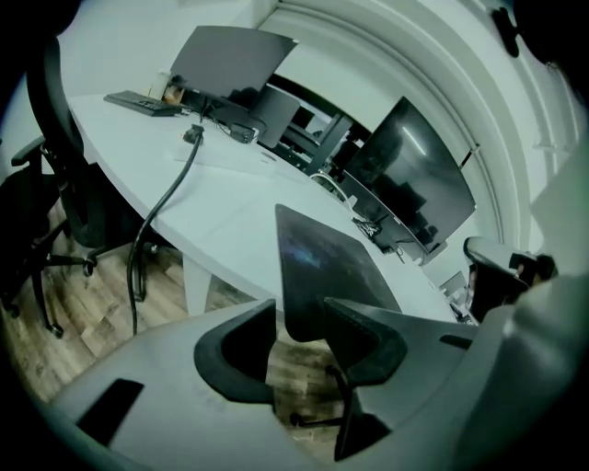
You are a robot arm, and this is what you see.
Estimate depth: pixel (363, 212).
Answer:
63 centimetres
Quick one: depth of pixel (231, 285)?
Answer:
11 centimetres
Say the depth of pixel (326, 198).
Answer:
49 centimetres
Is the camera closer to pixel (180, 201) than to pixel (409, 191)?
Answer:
Yes
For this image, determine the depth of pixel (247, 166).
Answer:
26 centimetres
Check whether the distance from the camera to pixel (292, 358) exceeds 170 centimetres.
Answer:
No
